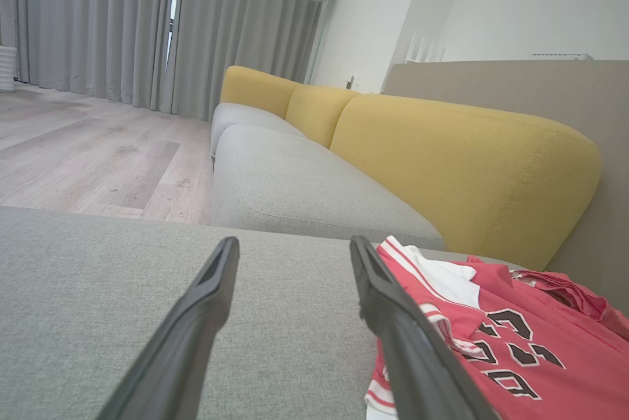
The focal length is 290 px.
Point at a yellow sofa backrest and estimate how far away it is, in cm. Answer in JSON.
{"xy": [493, 170], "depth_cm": 69.4}
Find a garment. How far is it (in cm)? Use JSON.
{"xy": [557, 368], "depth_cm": 25.6}
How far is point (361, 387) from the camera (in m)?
0.201
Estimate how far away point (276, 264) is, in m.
0.321
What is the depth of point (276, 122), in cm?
189.4
